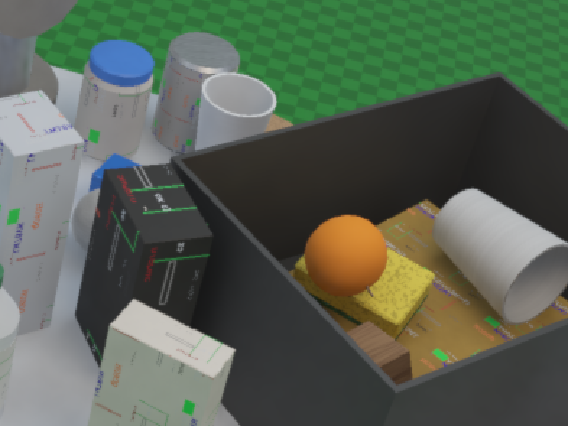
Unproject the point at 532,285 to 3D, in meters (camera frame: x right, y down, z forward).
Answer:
(0.229, 0.066, 1.435)

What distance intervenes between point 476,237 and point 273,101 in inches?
9.90

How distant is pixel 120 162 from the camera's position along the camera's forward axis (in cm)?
148.4

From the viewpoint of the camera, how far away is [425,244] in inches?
57.94

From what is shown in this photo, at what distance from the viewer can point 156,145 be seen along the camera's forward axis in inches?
62.84

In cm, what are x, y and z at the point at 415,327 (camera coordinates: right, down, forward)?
(11.6, 10.1, 137.4)

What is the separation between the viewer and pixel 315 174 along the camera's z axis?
1.435 metres

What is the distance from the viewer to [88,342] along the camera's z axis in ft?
4.393

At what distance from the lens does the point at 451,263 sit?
1.458 meters

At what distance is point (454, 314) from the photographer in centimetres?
140.1

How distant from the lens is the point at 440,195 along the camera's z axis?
1600 millimetres

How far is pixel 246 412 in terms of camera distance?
1297mm

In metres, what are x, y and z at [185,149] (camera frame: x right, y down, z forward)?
(-0.102, -0.066, 1.586)

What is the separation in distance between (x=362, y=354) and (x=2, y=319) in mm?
277
